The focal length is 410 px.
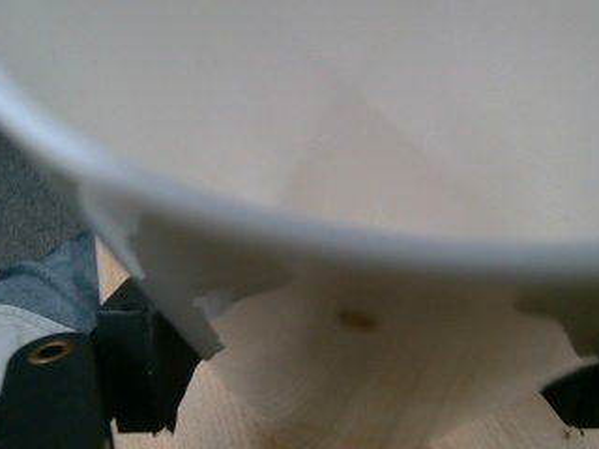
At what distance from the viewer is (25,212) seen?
3.424ft

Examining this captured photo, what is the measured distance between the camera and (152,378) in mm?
70

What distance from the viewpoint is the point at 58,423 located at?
52 mm

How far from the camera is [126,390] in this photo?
0.07 meters

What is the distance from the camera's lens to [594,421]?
2.83 inches

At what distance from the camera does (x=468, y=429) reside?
0.10m

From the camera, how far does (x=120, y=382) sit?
70 mm

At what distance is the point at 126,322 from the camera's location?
0.07 m

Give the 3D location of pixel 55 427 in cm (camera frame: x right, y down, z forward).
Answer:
(-3.1, 2.6, 5.2)

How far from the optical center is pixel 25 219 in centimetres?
102.9

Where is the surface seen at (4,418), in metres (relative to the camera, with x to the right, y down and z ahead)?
(-0.037, 0.025, 0.053)

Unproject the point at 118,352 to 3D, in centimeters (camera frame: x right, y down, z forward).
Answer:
(-3.0, 2.2, 6.9)
